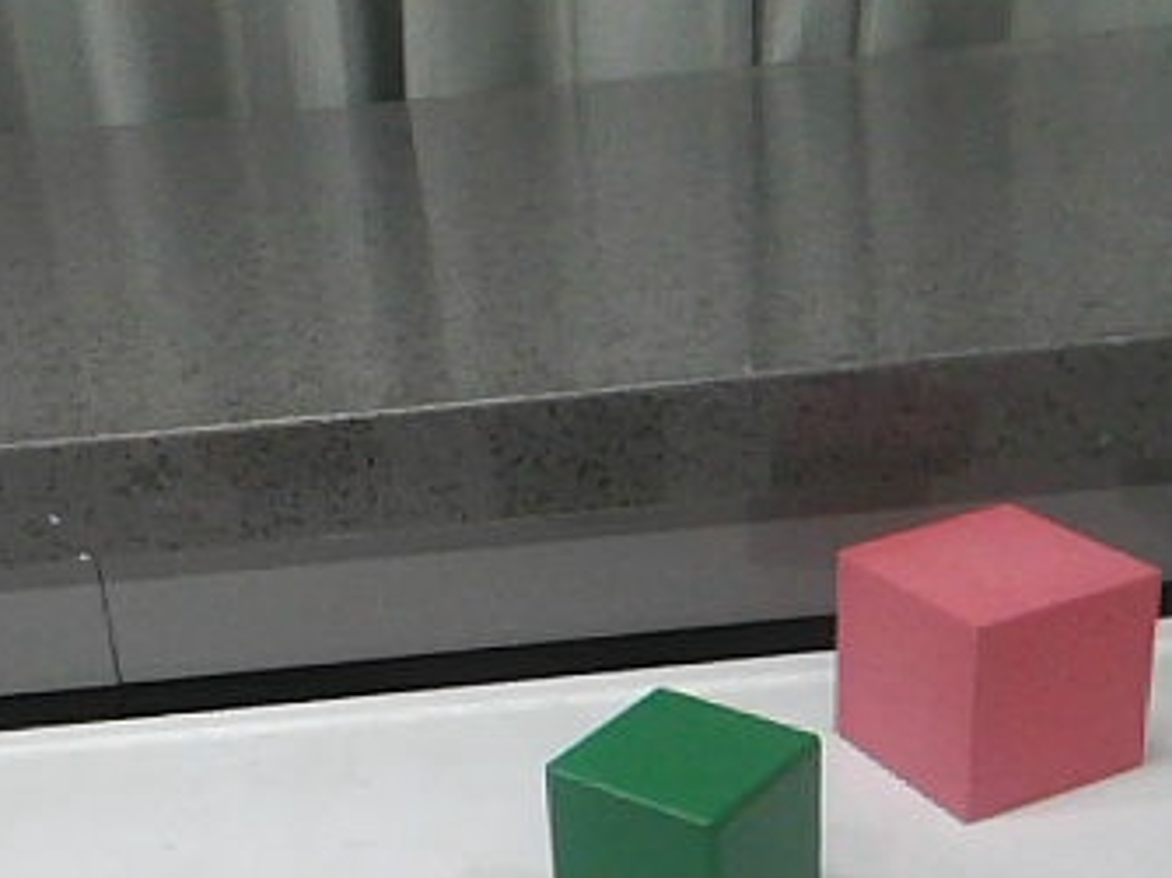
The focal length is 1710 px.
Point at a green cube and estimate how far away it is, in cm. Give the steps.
Location: (683, 806)
Edges: (554, 841), (820, 841)
Span in pixels = 820 − 554 = 266 px
Real span ≈ 6.6 cm
Depth = focal length × real span ÷ span in pixels = 1710 × 6.6 ÷ 266 = 42.4 cm
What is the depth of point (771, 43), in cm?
109.8
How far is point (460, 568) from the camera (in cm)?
54.9
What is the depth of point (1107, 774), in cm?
47.5
